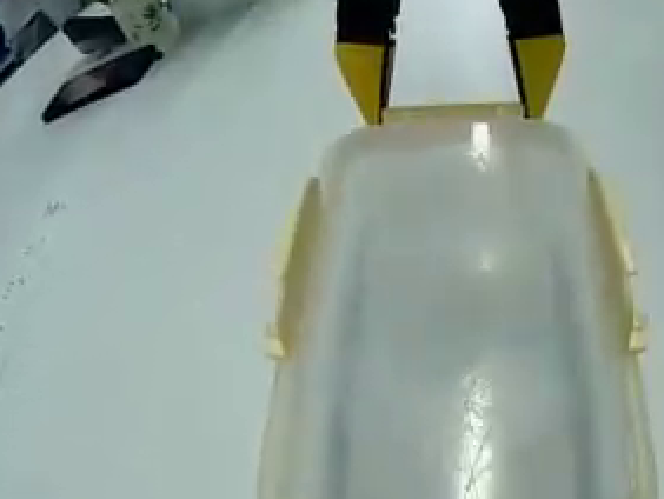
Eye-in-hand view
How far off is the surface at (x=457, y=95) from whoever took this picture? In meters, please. around 0.347 m
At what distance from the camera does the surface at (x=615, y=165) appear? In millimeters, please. around 267 mm
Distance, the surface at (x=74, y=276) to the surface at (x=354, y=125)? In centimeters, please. around 22.7 cm
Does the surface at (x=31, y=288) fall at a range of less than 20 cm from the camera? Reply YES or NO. NO
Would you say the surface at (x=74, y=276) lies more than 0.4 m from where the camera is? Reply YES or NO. NO
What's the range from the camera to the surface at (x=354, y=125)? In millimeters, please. around 348 mm
